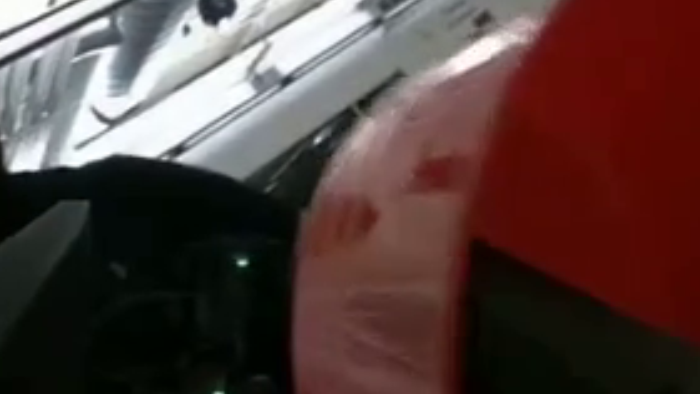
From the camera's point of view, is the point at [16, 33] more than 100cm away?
Yes

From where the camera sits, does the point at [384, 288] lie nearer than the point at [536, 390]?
No

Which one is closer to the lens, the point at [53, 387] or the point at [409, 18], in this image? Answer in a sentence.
The point at [53, 387] and the point at [409, 18] differ in depth, and the closer of them is the point at [53, 387].

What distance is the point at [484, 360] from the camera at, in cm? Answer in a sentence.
From where the picture was taken, the point at [484, 360] is about 8.7cm away.

